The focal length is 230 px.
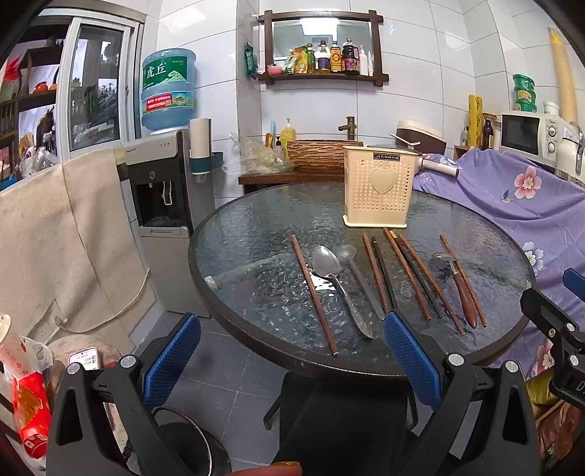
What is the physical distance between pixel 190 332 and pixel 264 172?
1009 millimetres

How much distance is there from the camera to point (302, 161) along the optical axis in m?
1.019

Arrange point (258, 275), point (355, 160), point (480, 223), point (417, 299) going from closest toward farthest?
point (417, 299) → point (258, 275) → point (355, 160) → point (480, 223)

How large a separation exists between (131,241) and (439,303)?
1176 millimetres

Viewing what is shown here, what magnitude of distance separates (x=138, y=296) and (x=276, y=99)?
1369 mm

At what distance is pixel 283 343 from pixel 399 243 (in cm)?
27.0

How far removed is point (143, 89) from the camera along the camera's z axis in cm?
69.0

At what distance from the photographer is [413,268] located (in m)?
0.302

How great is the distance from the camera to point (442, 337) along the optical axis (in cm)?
18.6

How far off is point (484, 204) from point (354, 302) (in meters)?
0.868

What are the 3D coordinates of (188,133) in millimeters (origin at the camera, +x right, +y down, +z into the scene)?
(-424, -429, 801)

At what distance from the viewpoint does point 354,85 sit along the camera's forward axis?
3.716 feet

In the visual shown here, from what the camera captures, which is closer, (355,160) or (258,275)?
(258,275)

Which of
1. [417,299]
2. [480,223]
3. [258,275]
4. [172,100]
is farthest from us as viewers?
[172,100]

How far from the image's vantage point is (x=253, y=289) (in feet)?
0.927

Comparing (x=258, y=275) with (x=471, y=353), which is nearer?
(x=471, y=353)

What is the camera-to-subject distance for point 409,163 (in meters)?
0.377

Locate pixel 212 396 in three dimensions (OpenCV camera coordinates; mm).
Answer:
(-327, 638, 725)

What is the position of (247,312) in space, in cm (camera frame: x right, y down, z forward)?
(-5.1, 8.3, 24.5)

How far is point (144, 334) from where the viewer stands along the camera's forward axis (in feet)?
3.134

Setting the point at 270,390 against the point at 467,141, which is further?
the point at 467,141

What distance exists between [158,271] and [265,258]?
96.5cm

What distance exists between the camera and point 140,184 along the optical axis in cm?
85.6
